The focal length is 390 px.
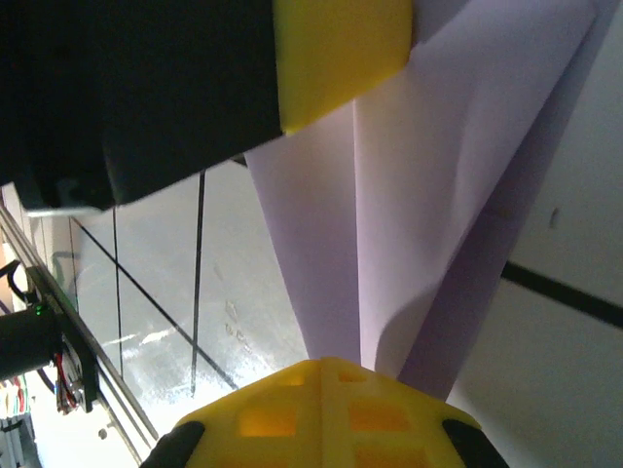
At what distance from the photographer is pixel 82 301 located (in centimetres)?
33.4

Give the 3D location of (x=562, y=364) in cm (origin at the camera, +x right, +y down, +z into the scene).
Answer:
(5.1, 2.5, 7.7)

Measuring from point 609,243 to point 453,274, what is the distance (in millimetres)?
30

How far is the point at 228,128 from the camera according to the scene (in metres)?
0.067

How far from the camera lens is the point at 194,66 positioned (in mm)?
62

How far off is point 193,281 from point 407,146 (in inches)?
5.00

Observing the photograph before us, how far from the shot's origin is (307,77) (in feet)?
0.214

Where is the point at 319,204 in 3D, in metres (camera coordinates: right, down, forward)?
(0.002, -0.010, 0.110)

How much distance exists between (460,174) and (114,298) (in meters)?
0.260

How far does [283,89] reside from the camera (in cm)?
6.5

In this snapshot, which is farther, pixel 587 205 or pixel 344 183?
pixel 344 183

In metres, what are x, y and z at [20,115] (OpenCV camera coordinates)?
(-0.052, -0.022, 0.068)

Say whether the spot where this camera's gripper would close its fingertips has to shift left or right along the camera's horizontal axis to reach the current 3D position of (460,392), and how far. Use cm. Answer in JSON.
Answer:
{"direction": "right", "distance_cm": 3.5}

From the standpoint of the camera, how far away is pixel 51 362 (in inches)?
15.25

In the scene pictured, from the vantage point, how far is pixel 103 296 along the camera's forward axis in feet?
0.939

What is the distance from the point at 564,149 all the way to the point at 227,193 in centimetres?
11.1

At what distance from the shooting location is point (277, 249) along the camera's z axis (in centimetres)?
13.3

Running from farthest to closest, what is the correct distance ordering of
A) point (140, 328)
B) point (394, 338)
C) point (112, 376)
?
point (112, 376) > point (140, 328) > point (394, 338)

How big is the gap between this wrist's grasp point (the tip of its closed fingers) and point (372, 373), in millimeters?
18

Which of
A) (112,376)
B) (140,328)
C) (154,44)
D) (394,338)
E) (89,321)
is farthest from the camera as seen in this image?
(89,321)

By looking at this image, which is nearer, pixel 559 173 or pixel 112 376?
pixel 559 173

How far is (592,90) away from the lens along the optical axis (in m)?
0.066

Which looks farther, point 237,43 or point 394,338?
point 394,338

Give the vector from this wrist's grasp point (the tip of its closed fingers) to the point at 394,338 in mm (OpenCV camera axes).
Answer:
(19, -9, 4)

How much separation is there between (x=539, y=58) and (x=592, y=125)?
0.015 metres

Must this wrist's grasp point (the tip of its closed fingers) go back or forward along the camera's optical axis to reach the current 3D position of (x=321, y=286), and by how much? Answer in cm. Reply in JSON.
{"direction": "forward", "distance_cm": 2.0}

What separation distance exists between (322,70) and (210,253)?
11.4 cm
